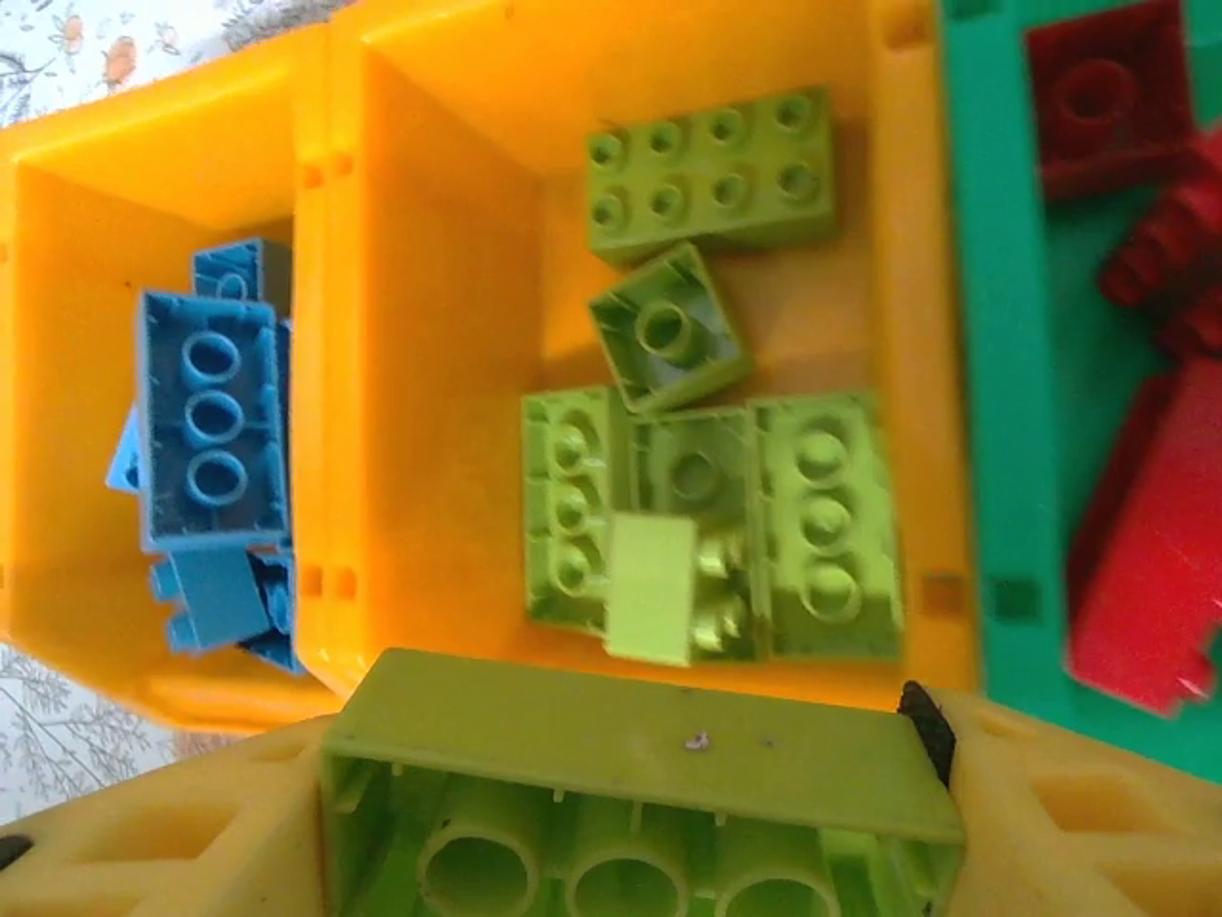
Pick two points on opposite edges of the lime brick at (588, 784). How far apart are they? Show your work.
Actual size ~ 5.8 cm
Endpoints: (321, 784), (944, 784)
Size in the image = 944 - 321 = 623 px
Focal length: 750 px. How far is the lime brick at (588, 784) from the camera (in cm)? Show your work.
Depth = focal length * actual size / size in the image = 750 * 5.8 / 623 = 7.0 cm
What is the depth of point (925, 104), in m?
0.113
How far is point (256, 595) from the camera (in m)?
0.215
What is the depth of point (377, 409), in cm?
15.4
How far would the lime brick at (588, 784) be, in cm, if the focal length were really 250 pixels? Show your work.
Depth = focal length * actual size / size in the image = 250 * 5.8 / 623 = 2.3 cm
